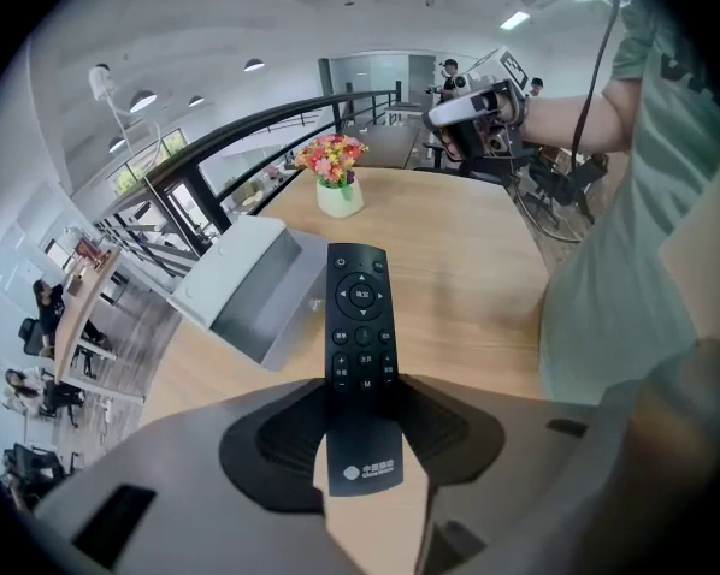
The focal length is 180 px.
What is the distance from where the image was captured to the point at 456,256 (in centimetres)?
35.2

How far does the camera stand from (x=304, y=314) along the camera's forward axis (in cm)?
27.0

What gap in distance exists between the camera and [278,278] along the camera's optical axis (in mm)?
345

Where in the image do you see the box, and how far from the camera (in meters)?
(245, 291), 0.300 meters

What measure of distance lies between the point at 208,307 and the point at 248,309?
7.5cm

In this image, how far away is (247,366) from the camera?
0.838 ft

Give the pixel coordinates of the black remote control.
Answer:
(363, 325)

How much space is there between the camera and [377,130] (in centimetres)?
110.8

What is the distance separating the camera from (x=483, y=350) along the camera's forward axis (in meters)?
0.245

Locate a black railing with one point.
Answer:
(247,132)

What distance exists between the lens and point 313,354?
0.264 metres

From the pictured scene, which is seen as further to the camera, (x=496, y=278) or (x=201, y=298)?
(x=496, y=278)

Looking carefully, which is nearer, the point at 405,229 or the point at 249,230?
the point at 249,230

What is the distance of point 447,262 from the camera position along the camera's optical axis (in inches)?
13.56

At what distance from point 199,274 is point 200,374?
0.616ft

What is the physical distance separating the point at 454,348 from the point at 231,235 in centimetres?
47.7

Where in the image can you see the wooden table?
(476,276)

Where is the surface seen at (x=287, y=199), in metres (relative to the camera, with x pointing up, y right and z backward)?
(0.298, -0.244, -0.547)

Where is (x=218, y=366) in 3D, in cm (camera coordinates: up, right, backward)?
(-13.9, -24.7, -25.5)

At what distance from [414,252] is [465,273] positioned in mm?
110

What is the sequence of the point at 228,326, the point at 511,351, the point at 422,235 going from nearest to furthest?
1. the point at 511,351
2. the point at 228,326
3. the point at 422,235
